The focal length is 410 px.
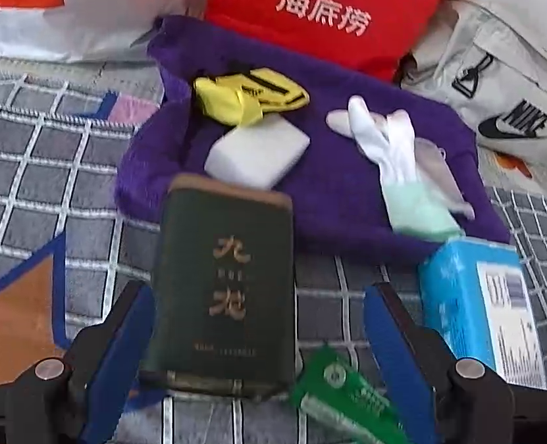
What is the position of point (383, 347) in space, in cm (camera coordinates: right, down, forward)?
(2.9, 3.4, 10.2)

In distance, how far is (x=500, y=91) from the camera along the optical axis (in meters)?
0.424

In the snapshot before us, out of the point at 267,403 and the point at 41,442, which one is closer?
the point at 41,442

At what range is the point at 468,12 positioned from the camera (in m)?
0.375

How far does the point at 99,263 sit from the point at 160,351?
0.096 meters

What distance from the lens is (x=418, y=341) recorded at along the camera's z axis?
0.289 feet

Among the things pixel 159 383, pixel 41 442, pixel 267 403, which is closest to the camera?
pixel 41 442

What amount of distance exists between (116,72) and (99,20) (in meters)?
0.066

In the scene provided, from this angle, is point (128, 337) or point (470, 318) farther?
point (470, 318)

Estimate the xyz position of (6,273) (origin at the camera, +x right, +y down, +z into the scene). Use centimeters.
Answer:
(-17.1, 3.7, 21.9)

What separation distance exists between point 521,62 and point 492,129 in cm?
9.7

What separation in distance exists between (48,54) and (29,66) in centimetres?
2.4

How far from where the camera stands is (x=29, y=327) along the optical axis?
209 millimetres

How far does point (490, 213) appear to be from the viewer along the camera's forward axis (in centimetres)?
37.1

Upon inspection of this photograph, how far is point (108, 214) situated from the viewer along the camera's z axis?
0.872 feet

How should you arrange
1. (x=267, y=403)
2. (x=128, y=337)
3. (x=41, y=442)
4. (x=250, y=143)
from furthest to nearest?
(x=250, y=143)
(x=267, y=403)
(x=128, y=337)
(x=41, y=442)

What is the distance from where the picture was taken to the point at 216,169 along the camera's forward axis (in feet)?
0.951

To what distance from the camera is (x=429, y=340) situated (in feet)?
0.290

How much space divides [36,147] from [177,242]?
0.530 feet

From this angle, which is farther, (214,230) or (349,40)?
(349,40)

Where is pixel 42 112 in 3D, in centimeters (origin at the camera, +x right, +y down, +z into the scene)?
(-19.3, -8.9, 29.0)

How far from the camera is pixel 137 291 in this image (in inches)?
4.10

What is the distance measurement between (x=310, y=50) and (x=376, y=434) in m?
0.361
